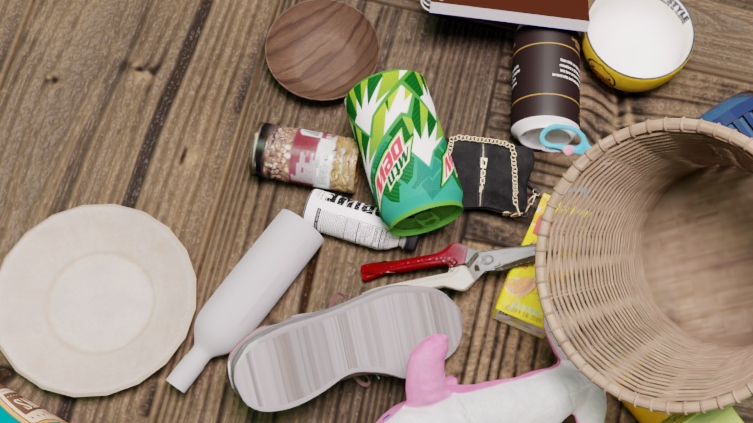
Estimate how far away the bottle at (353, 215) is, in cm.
91.7
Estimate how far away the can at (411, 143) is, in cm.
88.5
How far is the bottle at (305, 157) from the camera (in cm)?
92.5
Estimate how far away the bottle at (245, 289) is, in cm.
87.9
